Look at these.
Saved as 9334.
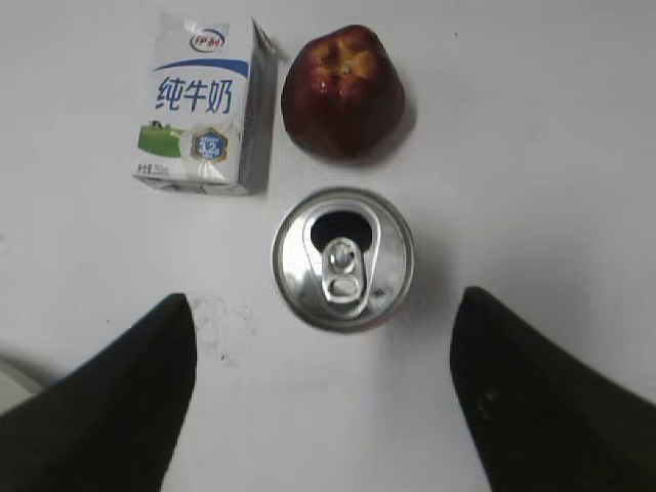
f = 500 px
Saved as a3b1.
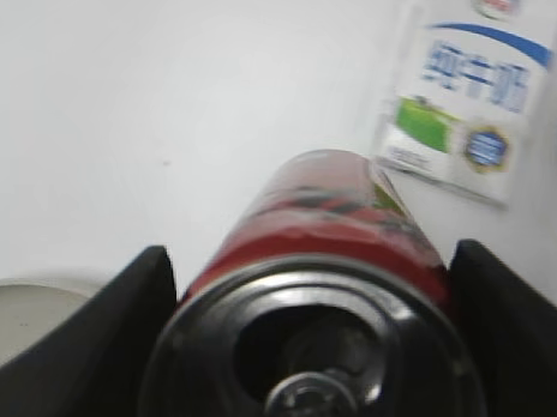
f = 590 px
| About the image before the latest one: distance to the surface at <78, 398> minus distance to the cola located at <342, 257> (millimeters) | -102 |
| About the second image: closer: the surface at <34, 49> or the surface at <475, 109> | surface at <475, 109> |
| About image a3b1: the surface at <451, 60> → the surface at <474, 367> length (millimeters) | 196 |
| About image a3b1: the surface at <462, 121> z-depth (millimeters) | 255 |
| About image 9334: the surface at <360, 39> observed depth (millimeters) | 251 |
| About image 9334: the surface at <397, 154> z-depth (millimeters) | 323 |
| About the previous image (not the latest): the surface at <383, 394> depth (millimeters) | 314 |
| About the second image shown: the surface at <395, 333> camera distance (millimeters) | 88 |
